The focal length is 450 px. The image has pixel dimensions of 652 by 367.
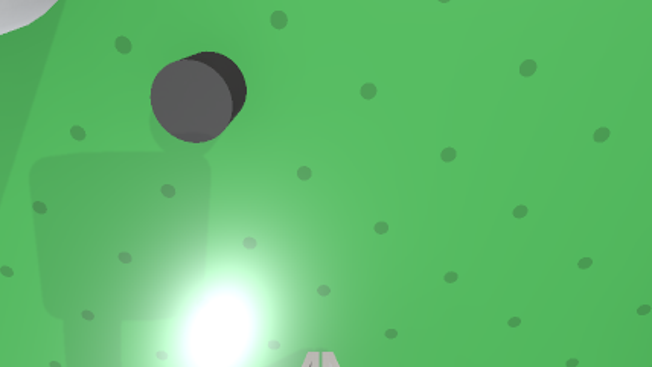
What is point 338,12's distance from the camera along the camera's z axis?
8.9cm

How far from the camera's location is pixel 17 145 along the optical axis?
99mm

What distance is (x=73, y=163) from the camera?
100 mm

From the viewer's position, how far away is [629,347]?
4.64 inches

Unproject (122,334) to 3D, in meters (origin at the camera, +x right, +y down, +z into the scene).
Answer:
(-0.056, 0.041, 0.118)

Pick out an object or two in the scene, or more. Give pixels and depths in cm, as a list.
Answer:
- cap (198, 96): 7.9 cm

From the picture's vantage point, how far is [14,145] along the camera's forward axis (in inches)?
3.89

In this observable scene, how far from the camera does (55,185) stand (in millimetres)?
102

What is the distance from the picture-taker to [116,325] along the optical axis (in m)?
0.117

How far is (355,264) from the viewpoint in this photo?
0.358 ft
